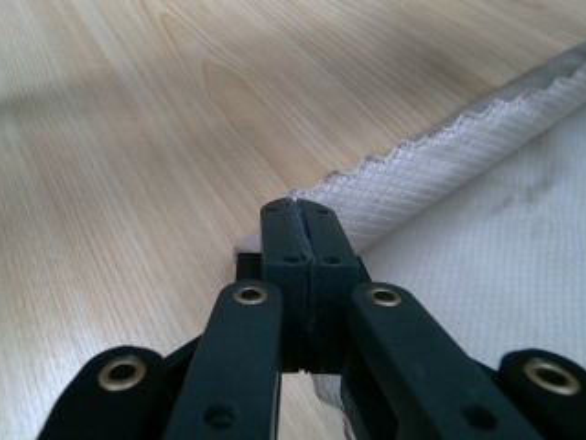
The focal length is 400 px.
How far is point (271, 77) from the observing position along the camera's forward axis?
21.7 centimetres

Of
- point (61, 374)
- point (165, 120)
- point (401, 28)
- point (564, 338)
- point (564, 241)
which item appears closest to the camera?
point (61, 374)

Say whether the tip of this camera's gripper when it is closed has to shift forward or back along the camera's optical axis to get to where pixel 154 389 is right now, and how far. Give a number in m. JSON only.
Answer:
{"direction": "back", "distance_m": 0.060}

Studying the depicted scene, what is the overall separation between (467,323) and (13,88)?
0.789 feet

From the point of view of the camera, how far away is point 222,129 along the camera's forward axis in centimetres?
19.2

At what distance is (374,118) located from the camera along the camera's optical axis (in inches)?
8.04

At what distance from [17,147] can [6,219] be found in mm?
42

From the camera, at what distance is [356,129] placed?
0.652ft

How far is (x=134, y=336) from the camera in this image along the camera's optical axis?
132 mm

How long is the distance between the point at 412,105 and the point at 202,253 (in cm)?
13.6

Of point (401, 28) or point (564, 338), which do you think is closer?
point (564, 338)

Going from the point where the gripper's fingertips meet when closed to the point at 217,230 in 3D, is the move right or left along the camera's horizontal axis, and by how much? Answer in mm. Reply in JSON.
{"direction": "left", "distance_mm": 31}

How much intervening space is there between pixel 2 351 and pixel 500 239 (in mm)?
189

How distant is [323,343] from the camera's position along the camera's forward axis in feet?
0.257

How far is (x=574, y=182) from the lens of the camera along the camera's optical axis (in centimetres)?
18.9

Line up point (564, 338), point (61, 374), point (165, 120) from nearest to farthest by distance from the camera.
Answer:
point (61, 374) → point (564, 338) → point (165, 120)

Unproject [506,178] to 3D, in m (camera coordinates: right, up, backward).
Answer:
(0.096, 0.019, -0.188)

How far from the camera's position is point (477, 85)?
227mm

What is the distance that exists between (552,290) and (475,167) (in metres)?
0.057

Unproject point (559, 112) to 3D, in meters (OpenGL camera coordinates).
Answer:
(0.126, 0.051, -0.198)

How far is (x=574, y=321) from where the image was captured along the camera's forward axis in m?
0.149

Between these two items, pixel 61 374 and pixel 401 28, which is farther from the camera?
pixel 401 28

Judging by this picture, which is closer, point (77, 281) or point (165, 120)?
point (77, 281)

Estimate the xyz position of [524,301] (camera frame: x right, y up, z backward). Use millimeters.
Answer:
(84, -30, -152)

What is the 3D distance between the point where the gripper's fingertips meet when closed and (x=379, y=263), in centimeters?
5.4

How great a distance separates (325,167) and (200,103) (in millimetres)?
74

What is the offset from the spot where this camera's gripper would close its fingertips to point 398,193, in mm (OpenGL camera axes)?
(41, 17, -46)
